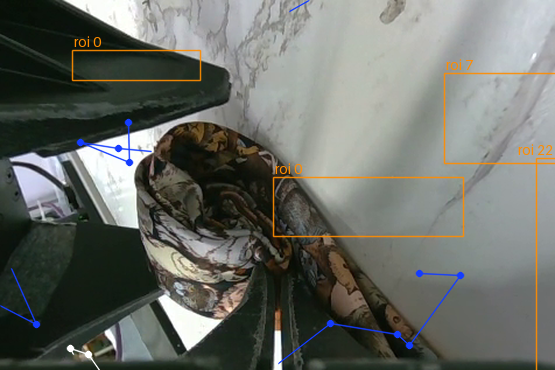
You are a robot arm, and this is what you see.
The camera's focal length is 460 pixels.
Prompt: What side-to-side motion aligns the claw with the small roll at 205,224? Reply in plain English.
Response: Estimate: 2.3 cm to the left.

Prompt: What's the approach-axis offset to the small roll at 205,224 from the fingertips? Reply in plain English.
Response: 0.7 cm.

